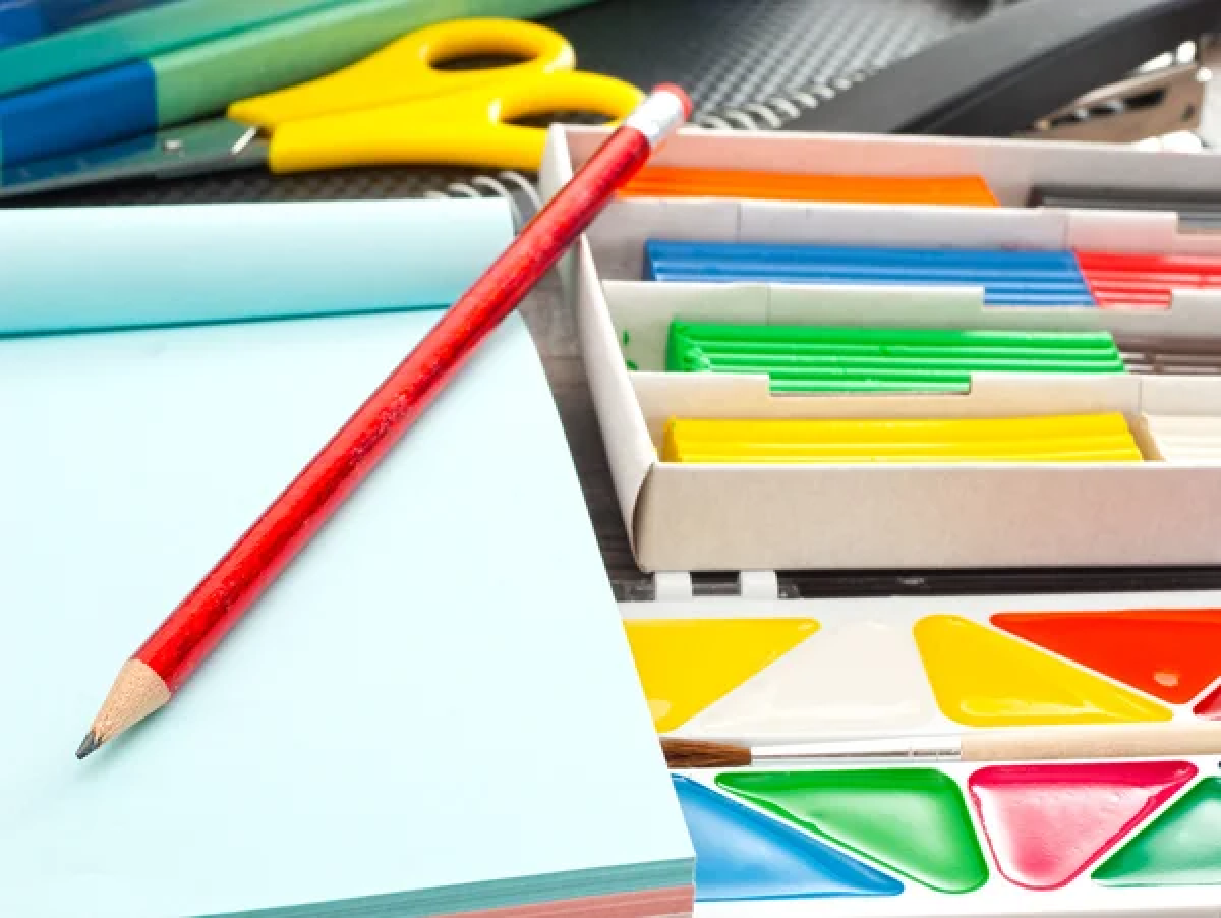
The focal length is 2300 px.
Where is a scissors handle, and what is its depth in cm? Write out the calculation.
Location: (450, 127)
Edges: (271, 155), (642, 94)
Apparent span = √((642 - 271)² + (155 - 94)²) = 376 px
Actual span ≈ 7.6 cm
Distance from the camera = focal length · actual span / apparent span = 2300 · 7.6 / 376 = 46.5 cm
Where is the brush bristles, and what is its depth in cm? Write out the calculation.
Location: (705, 754)
Edges: (662, 750), (749, 758)
Apparent span = √((749 - 662)² + (758 - 750)²) = 87 px
Actual span ≈ 1.3 cm
Distance from the camera = focal length · actual span / apparent span = 2300 · 1.3 / 87 = 34.4 cm
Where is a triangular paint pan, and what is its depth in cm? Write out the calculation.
Location: (880, 819)
Edges: (723, 774), (981, 851)
Apparent span = √((981 - 723)² + (851 - 774)²) = 269 px
Actual span ≈ 4.1 cm
Distance from the camera = focal length · actual span / apparent span = 2300 · 4.1 / 269 = 35.1 cm
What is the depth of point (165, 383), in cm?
37.6
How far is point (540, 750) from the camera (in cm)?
31.4
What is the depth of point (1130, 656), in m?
0.372
